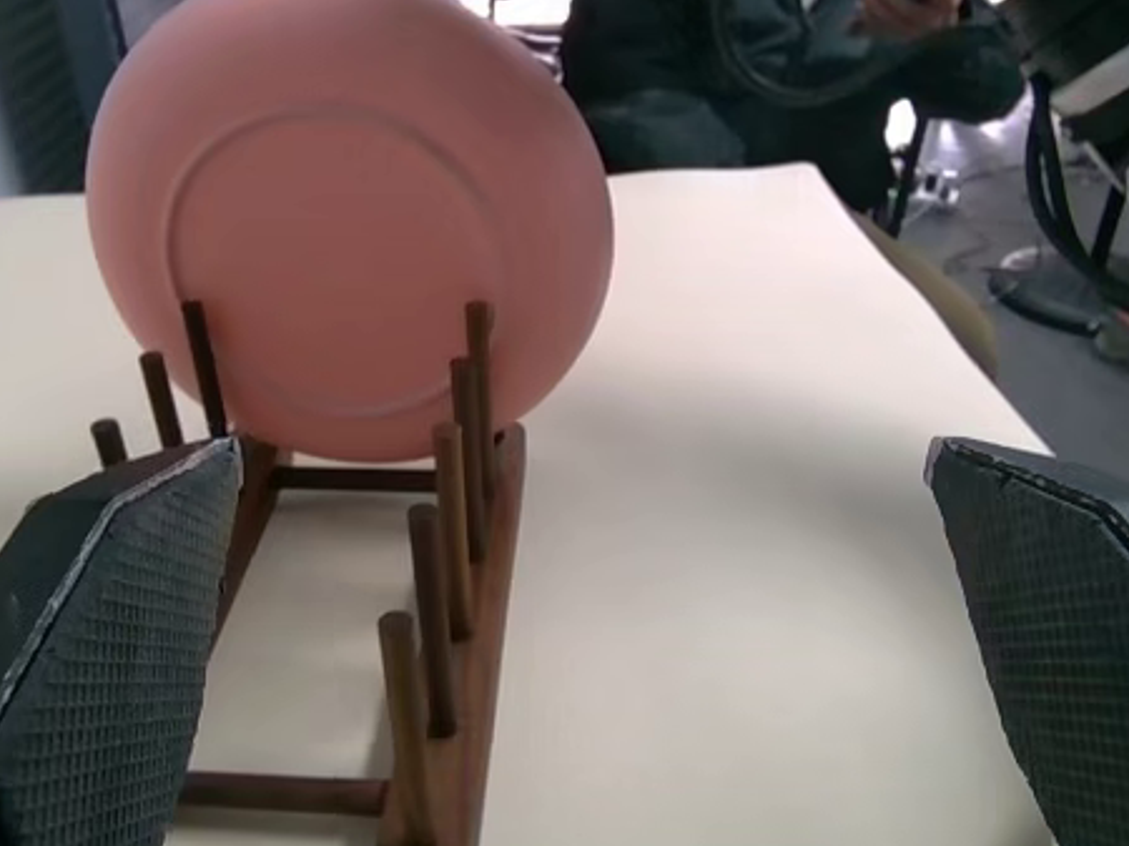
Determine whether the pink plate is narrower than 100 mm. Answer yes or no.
no
